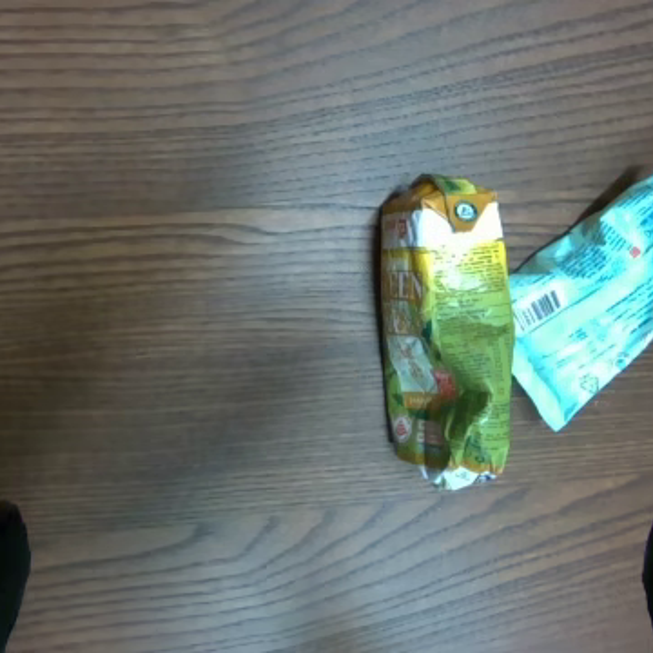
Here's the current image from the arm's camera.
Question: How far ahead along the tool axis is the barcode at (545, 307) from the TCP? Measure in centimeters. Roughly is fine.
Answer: 20 cm

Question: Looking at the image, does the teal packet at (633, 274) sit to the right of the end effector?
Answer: yes

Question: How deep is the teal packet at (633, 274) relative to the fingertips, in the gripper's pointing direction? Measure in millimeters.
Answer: 207 mm

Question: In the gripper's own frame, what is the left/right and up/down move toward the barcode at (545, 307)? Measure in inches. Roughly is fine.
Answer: 4 in to the right / 2 in down

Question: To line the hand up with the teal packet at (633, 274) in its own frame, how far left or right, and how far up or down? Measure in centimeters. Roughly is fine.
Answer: 15 cm to the right / 3 cm down

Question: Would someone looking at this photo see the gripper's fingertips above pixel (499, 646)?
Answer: yes

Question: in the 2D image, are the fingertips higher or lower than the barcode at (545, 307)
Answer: lower

